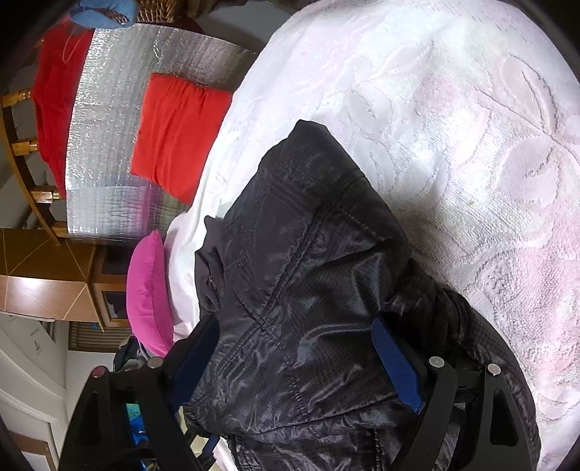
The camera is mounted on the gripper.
Relative to the camera, the surface at column 115, row 188 sits at a depth of 70.1 centimeters.
Relative to the camera, the surface at column 228, row 73 sits at a depth of 58.1 centimeters.
From the lens, the surface at column 422, row 366 is about 6.6 centimeters away.
Out of the surface at column 241, row 167 and the surface at column 359, row 411, closest to the camera is the surface at column 359, row 411.
Judging by eye, the surface at column 442, row 166 is 10.7 centimeters from the camera.
